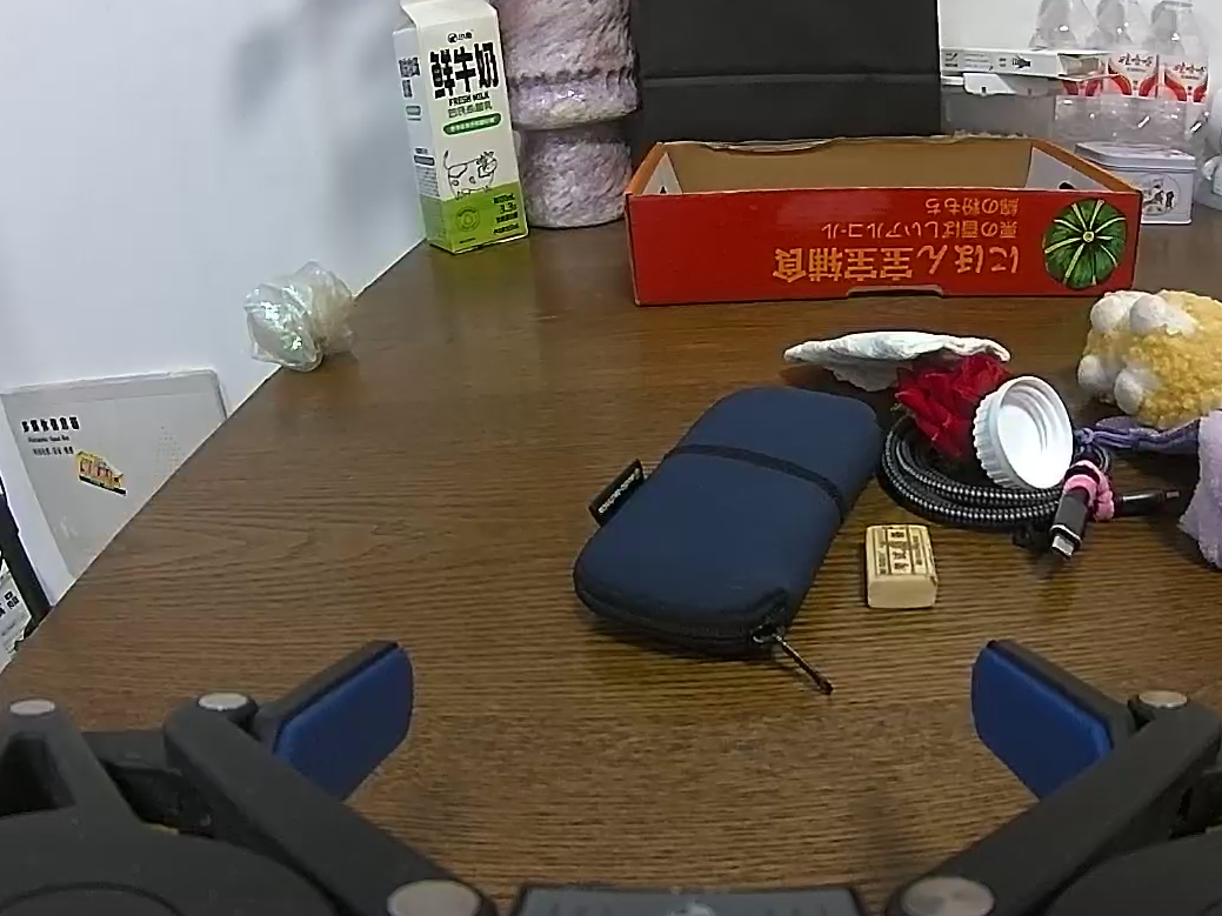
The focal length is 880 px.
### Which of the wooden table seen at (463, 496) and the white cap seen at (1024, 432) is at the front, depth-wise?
The white cap

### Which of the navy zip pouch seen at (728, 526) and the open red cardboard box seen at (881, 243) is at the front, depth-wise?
The navy zip pouch

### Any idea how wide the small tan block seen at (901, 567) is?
23 mm

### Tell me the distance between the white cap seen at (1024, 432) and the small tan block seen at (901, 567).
78 mm

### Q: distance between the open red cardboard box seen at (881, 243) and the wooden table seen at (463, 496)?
300 mm

